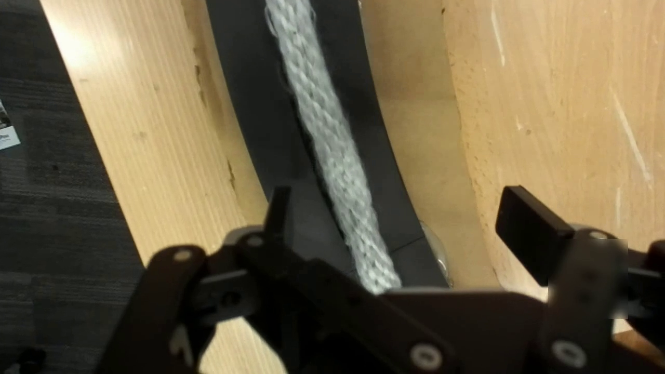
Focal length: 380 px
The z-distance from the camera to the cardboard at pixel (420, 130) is 207mm.
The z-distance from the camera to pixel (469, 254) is 229mm.
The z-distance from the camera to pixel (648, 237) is 284mm.
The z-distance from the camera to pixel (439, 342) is 69mm.
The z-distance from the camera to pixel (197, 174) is 261mm.
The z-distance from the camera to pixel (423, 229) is 208mm.
